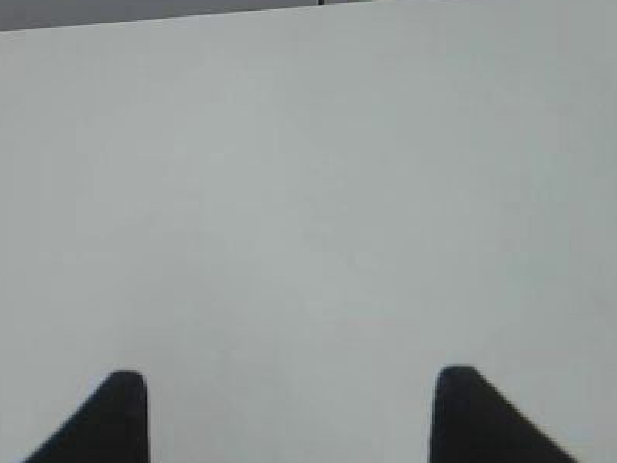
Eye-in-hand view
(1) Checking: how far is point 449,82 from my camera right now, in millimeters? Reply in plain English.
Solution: Relative to the camera, point 449,82 sits at a depth of 630 mm.
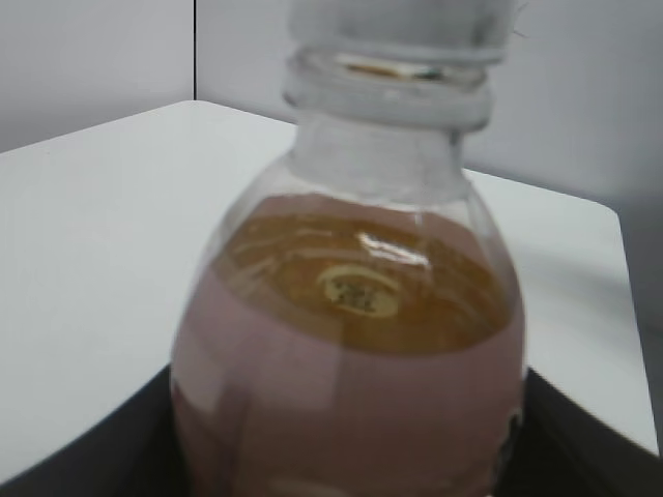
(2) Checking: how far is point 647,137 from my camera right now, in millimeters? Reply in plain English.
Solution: Relative to the camera, point 647,137 sits at a depth of 535 mm.
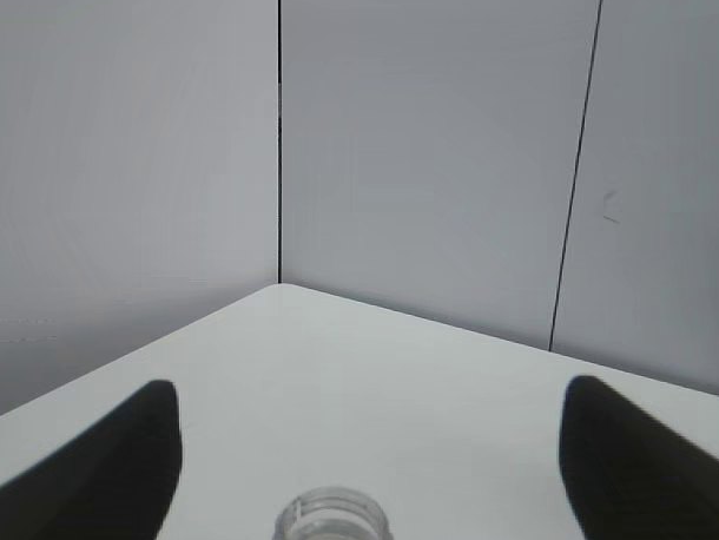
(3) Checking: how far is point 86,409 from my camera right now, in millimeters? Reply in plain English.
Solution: Relative to the camera, point 86,409 sits at a depth of 517 mm.
